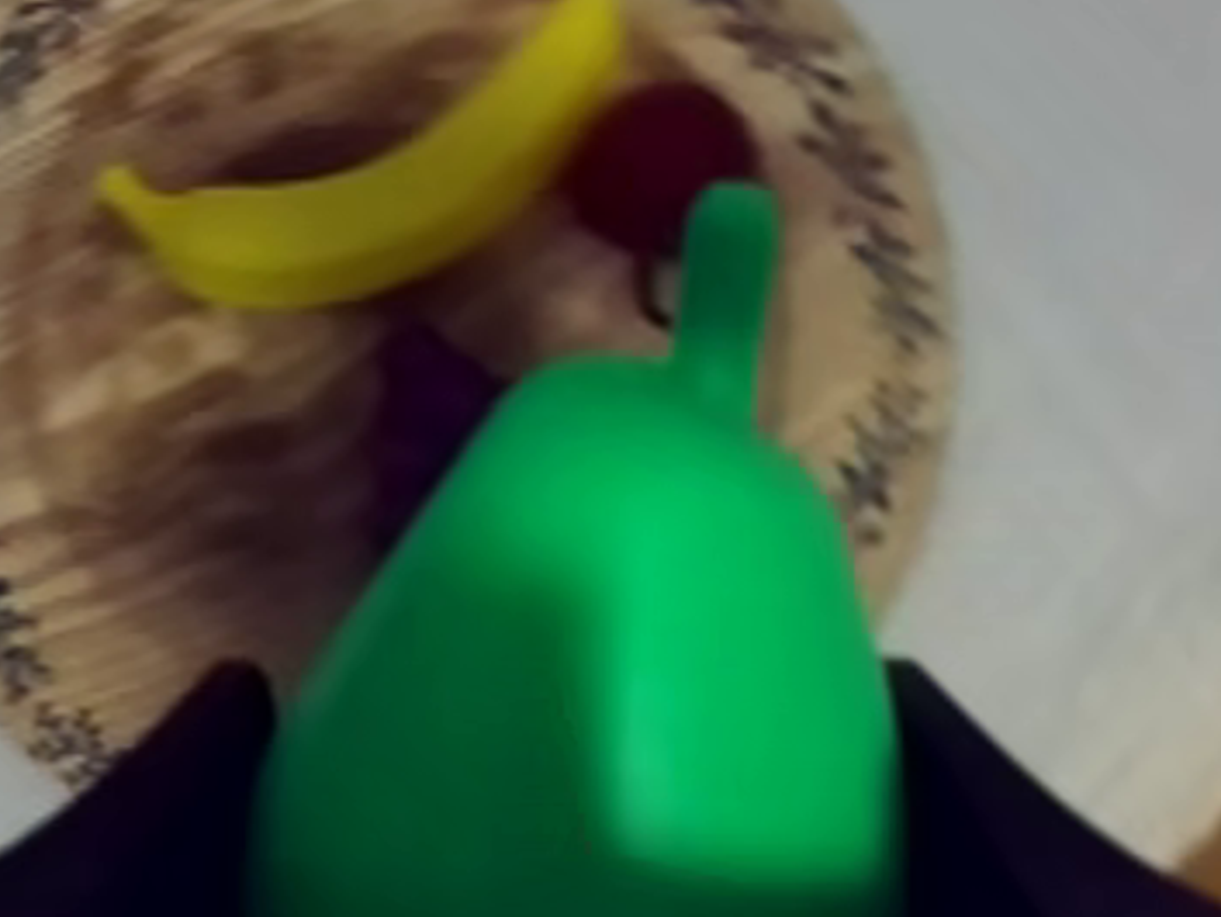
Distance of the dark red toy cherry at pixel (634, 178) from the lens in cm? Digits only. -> 33.5
